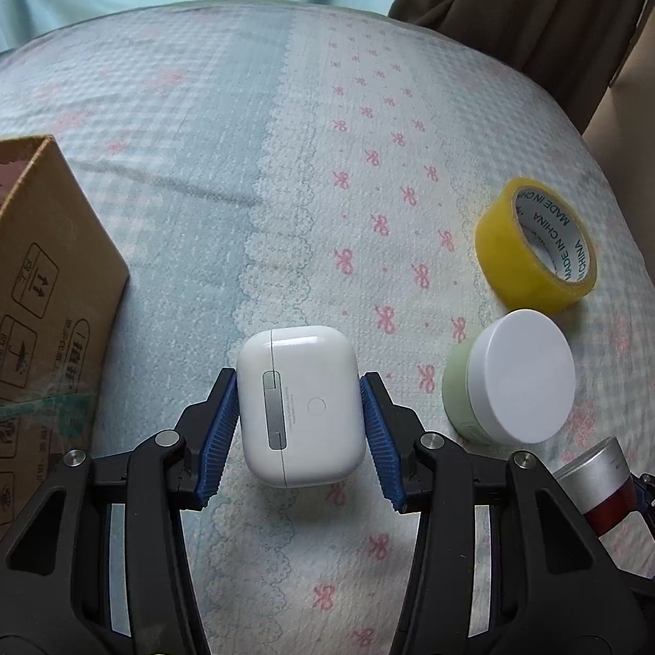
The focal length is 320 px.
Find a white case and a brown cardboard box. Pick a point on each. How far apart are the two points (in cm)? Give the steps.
White case: pixel (314, 399), depth ≈ 9.9 cm
Brown cardboard box: pixel (36, 318), depth ≈ 8.4 cm
Gap across the image ≈ 10.0 cm
Depth gap = 9.9 - 8.4 = 1.5 cm
Total distance = √(gap across the image² + depth gap²) = √(10.0² + 1.5²) = 10.1 cm
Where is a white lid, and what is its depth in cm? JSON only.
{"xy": [521, 370], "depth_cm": 12.1}
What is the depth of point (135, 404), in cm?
13.7
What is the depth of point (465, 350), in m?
0.148
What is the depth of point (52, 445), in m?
0.091
